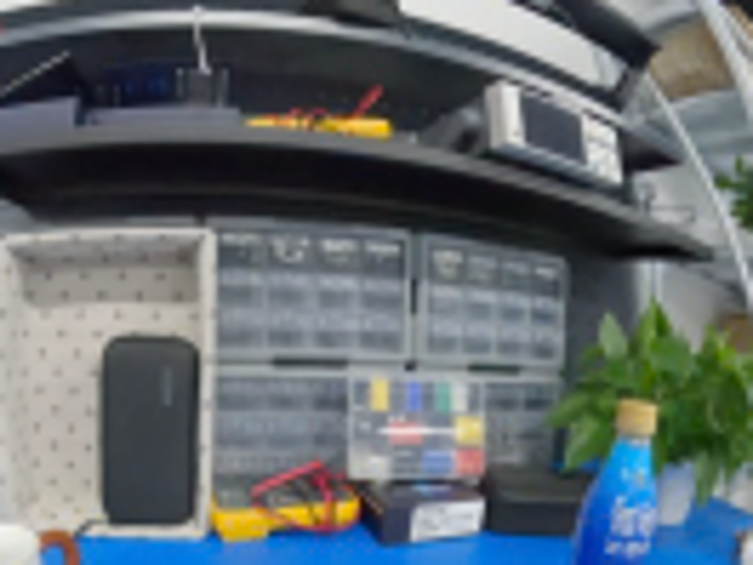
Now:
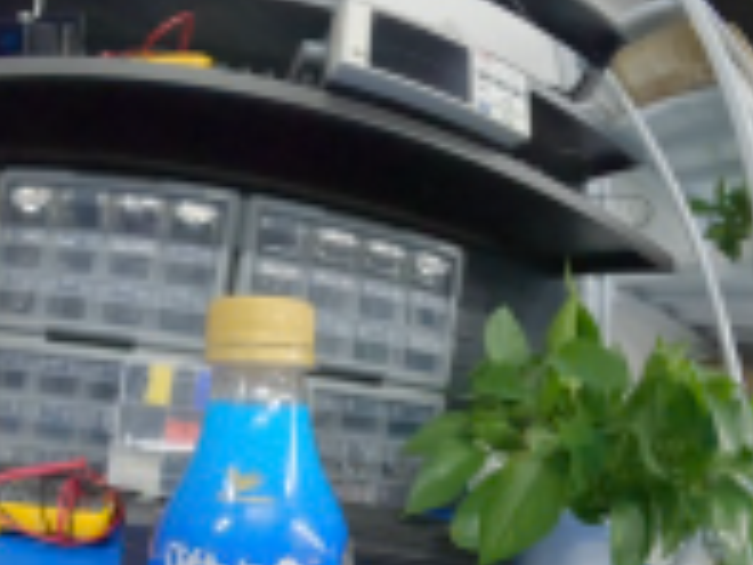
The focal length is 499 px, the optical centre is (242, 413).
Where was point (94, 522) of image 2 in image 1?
[351, 509]
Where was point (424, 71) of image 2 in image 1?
[557, 144]
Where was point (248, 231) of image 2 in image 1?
[421, 263]
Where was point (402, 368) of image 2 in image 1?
[531, 358]
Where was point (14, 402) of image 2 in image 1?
[248, 422]
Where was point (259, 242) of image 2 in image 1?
[430, 271]
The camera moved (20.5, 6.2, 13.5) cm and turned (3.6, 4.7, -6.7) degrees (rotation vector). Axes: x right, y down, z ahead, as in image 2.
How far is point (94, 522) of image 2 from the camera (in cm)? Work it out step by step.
Same point in image 1: (351, 509)
Lens distortion: too large to triangulate
Estimated depth ≈ 45.2 cm
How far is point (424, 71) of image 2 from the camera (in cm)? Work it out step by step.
Same point in image 1: (557, 144)
Lens distortion: too large to triangulate
Estimated depth ≈ 34.8 cm
